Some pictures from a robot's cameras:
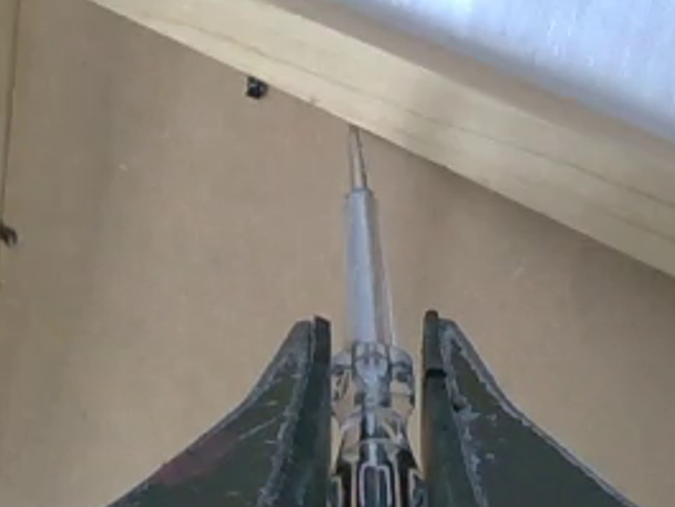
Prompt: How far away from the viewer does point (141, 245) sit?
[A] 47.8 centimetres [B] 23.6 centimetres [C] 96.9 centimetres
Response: B

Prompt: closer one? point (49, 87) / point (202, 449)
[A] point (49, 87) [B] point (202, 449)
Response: B

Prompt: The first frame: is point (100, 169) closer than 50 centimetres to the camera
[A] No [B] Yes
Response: B

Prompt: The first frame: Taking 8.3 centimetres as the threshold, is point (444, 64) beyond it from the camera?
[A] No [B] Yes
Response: B

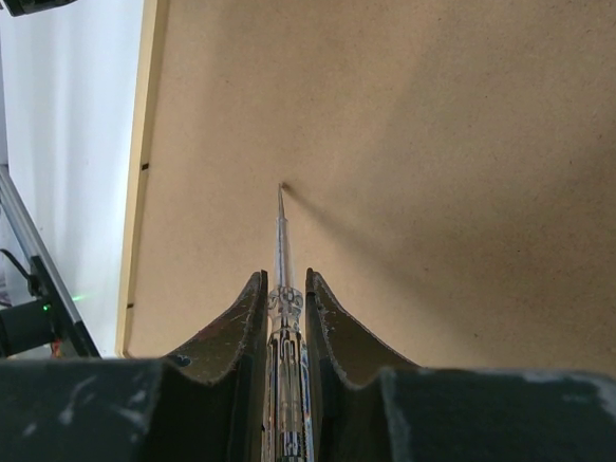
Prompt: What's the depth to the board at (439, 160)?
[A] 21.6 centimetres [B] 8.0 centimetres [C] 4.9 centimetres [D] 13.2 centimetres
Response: D

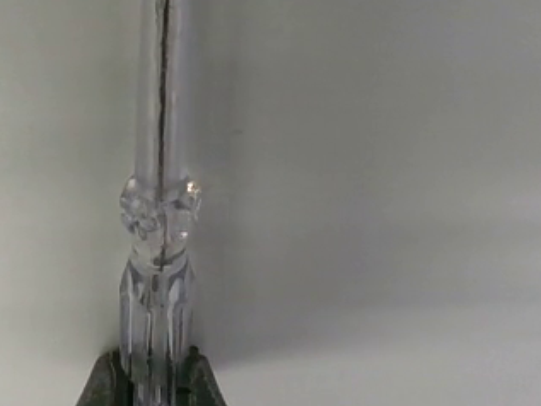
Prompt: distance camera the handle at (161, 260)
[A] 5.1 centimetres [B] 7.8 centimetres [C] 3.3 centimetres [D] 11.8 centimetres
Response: D

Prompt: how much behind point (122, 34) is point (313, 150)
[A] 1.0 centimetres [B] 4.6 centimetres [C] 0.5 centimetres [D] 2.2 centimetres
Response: D

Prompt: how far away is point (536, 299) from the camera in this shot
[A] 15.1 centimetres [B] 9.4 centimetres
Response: A

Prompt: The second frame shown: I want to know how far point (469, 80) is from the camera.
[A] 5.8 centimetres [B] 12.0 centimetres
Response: B

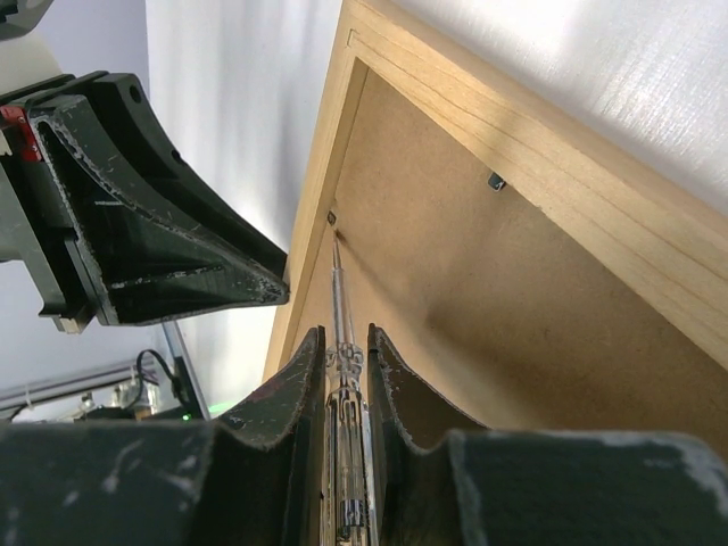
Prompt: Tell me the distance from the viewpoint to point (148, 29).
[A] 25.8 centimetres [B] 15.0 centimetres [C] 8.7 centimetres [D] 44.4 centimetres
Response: D

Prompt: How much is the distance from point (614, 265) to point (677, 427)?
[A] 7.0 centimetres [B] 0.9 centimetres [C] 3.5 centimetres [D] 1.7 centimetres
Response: C

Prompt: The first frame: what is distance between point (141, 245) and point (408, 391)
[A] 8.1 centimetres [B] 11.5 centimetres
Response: B

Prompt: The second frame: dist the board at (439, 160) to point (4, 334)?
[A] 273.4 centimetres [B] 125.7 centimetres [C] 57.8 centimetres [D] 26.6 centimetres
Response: C

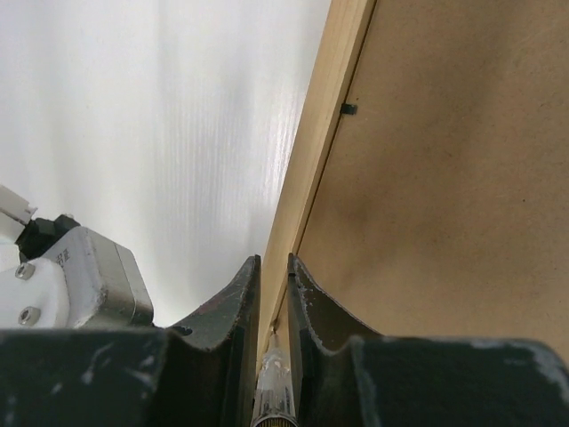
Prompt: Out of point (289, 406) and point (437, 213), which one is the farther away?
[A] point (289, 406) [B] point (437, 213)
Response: B

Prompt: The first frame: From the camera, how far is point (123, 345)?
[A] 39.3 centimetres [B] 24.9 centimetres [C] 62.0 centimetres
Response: B

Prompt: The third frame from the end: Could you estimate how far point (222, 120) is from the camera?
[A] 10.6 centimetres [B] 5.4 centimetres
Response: A

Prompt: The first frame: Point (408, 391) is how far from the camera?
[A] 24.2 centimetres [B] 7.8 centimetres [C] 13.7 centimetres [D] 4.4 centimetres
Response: C

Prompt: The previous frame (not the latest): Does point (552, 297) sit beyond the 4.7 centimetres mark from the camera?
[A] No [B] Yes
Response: B

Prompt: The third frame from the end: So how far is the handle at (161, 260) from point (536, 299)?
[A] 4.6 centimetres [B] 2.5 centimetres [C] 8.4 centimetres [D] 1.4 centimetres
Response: C

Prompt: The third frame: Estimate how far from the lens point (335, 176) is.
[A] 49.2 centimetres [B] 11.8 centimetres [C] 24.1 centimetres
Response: B

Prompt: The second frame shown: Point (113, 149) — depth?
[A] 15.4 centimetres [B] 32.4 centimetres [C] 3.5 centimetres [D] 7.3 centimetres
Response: B

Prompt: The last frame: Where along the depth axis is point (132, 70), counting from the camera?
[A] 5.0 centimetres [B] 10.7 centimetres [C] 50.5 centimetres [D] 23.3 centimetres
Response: D

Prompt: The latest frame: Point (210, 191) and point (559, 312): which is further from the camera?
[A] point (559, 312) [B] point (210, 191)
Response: B

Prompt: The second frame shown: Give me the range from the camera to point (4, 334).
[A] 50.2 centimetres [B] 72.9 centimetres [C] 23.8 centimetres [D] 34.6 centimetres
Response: A

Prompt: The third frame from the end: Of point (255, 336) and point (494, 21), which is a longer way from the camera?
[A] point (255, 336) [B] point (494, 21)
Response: A

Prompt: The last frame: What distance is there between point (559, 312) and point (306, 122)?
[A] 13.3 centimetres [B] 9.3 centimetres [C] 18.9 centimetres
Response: A

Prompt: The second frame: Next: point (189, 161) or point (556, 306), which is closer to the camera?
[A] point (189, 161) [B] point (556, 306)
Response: B

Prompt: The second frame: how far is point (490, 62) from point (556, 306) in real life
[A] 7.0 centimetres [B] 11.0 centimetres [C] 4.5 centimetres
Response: A

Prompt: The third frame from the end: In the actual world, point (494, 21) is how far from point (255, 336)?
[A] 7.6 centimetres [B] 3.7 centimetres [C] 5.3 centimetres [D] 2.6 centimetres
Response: A

